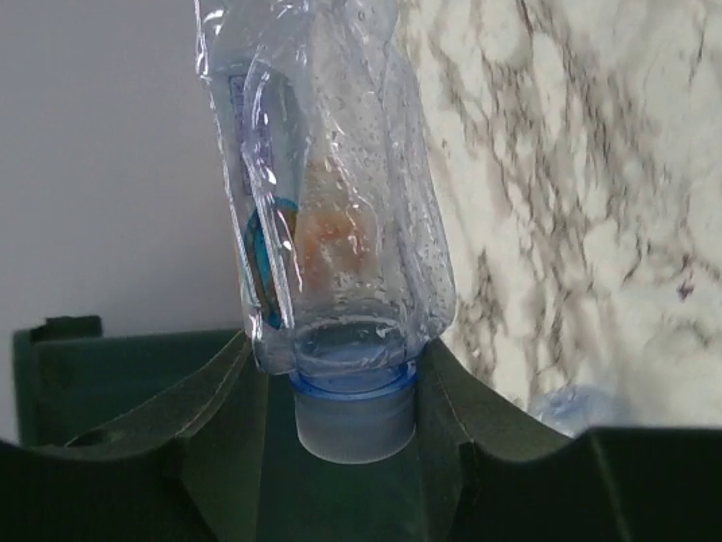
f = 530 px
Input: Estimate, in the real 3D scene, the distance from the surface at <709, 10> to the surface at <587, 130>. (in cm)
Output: 8.8
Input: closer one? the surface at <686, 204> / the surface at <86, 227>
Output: surface at <686, 204>
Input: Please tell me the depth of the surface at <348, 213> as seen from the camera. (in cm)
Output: 10.6
